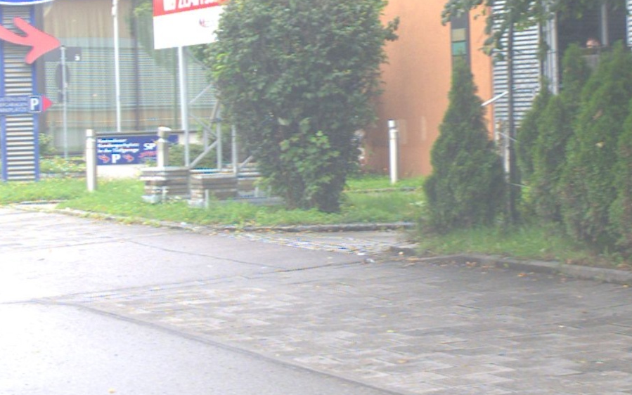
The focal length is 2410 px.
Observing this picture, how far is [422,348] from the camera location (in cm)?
1355

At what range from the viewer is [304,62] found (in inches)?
968

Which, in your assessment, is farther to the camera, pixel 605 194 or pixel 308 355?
pixel 605 194

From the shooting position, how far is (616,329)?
13.9m

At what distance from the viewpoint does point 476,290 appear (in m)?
16.5

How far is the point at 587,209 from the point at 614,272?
751 mm

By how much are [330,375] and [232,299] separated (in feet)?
14.7

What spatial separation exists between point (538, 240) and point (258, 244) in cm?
510

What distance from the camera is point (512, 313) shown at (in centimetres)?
1502

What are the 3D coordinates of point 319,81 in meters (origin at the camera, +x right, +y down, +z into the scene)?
(0.03, -1.17, 24.40)

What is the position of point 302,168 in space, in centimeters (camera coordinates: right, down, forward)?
(-14, -30, 2500)

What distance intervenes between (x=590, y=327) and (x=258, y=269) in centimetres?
607

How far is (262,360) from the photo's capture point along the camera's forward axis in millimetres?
13421

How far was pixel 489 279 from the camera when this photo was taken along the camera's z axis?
17082 millimetres

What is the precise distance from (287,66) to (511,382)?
13086 mm

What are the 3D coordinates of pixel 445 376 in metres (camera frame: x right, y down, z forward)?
(0.65, 0.90, 12.23)

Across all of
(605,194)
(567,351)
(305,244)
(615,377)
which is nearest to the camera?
(615,377)

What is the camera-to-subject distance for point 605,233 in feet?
53.9

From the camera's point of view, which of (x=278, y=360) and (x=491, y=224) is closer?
(x=278, y=360)

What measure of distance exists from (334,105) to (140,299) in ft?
24.2

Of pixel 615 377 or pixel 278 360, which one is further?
pixel 278 360

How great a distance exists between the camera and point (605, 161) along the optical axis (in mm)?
16149

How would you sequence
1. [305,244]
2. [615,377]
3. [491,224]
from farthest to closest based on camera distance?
[305,244] → [491,224] → [615,377]
